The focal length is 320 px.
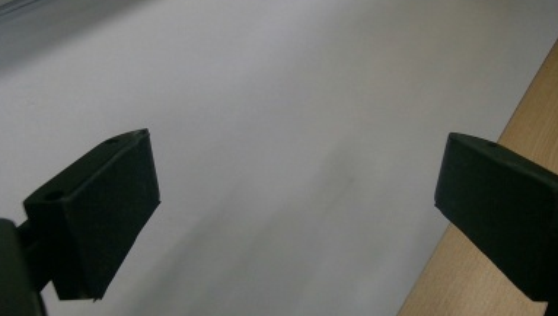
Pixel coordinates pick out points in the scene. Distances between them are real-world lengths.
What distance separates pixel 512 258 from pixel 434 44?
0.169 meters

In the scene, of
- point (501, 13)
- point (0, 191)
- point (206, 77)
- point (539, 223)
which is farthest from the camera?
point (501, 13)

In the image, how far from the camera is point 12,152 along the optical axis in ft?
0.453

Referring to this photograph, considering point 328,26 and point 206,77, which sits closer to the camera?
point 206,77

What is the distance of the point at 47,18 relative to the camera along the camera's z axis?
0.591 feet

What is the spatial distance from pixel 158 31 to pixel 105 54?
0.106 ft

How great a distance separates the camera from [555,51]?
0.214m

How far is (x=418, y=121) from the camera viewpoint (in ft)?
0.557

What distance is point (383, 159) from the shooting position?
6.13 inches

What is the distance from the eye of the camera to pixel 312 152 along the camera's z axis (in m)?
0.153

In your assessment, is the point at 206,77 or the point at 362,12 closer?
the point at 206,77

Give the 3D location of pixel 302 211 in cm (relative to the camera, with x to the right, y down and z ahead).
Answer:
(1.0, 2.3, 13.8)

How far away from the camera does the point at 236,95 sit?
166 mm

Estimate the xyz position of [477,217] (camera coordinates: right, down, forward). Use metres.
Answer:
(0.050, 0.015, 0.080)

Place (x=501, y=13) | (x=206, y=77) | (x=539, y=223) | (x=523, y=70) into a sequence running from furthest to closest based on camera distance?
1. (x=501, y=13)
2. (x=523, y=70)
3. (x=206, y=77)
4. (x=539, y=223)

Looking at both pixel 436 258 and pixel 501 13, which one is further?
pixel 501 13

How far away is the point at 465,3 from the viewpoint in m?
0.228

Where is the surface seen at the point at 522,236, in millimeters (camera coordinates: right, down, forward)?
(52, 17, 68)

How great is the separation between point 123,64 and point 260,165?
3.75 inches

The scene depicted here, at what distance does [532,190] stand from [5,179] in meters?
0.181

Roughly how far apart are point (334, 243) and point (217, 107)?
0.286 feet

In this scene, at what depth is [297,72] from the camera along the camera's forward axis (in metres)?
0.179
